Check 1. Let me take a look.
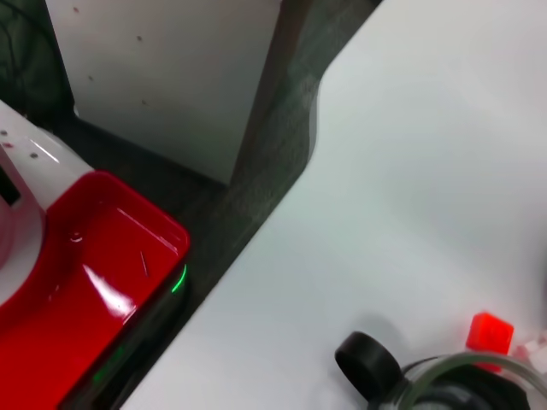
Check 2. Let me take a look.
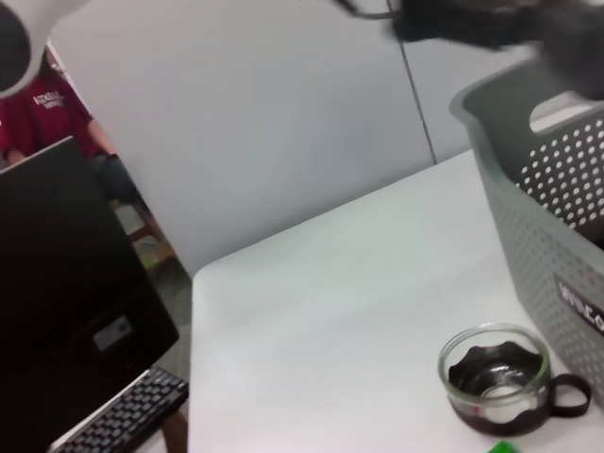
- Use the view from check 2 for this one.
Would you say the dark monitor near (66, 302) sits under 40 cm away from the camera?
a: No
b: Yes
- a
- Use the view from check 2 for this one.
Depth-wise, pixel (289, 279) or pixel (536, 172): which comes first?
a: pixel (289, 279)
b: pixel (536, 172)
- b
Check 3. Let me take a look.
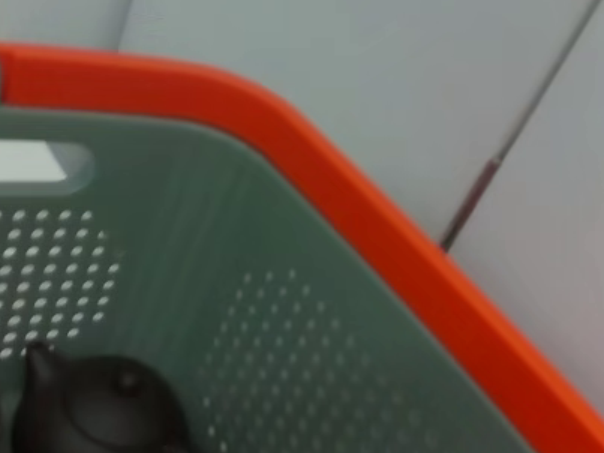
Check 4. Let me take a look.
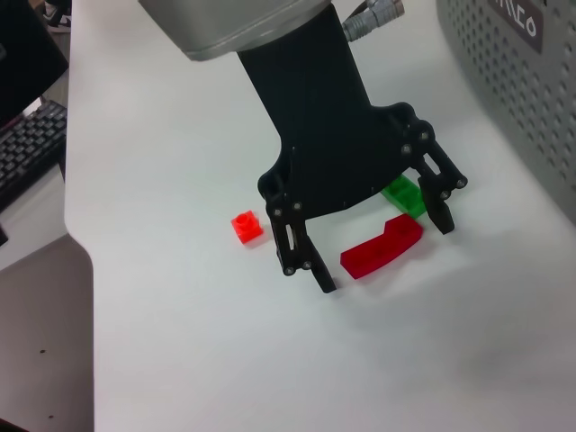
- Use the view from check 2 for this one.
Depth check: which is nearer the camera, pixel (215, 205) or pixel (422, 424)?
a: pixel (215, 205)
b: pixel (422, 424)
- b
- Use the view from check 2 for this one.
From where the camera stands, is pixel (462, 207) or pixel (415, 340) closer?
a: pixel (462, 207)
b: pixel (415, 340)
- b
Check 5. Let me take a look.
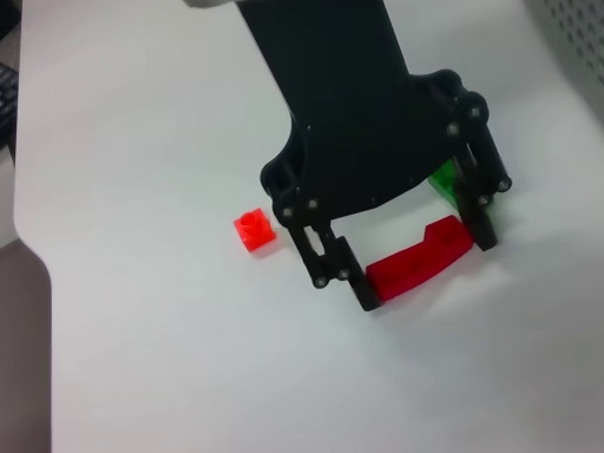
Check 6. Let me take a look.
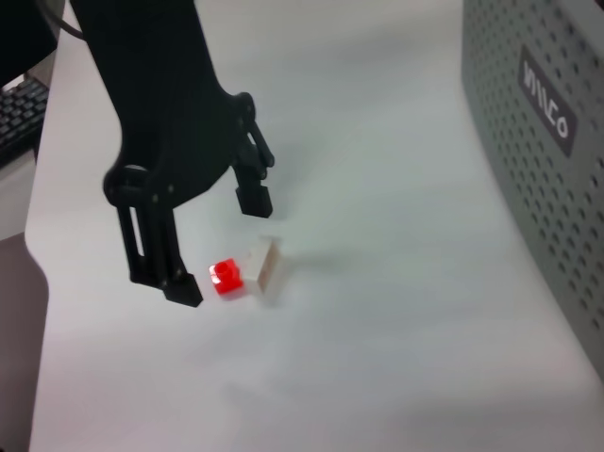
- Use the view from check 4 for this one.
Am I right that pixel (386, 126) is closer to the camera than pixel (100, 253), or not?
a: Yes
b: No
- a
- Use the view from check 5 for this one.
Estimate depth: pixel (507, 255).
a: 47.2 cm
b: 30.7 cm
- b
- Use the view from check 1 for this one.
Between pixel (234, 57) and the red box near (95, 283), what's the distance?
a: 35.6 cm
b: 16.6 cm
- a
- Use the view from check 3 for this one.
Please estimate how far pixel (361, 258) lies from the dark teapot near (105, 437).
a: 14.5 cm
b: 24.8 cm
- a
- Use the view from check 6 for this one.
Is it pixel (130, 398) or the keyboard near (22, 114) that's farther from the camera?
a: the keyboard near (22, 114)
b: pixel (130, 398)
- a
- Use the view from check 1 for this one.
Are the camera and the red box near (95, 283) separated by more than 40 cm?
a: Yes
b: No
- a
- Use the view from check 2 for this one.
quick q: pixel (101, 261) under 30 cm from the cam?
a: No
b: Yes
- a
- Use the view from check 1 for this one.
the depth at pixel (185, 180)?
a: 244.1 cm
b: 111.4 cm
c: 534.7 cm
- b
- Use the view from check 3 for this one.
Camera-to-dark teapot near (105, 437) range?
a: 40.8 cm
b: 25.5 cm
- a
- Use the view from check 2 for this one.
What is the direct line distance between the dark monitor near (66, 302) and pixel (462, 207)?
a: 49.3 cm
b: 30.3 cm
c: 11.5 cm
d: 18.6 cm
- a
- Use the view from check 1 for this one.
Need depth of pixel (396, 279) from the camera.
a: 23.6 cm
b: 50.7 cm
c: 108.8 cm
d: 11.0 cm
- a
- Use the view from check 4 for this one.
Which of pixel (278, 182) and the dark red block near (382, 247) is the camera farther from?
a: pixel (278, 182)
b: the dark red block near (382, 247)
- b
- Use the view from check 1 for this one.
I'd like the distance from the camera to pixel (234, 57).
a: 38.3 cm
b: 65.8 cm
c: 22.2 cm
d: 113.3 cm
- b
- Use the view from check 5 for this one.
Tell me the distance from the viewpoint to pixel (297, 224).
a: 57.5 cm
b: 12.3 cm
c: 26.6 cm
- c
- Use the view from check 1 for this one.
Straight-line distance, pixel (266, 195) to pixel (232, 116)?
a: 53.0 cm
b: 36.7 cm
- b
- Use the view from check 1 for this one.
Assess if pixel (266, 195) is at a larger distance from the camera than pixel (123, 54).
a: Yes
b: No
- a
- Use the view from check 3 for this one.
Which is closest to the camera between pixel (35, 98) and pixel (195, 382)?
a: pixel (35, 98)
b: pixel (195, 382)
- a
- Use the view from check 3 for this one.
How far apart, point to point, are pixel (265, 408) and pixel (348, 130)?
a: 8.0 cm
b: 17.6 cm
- b
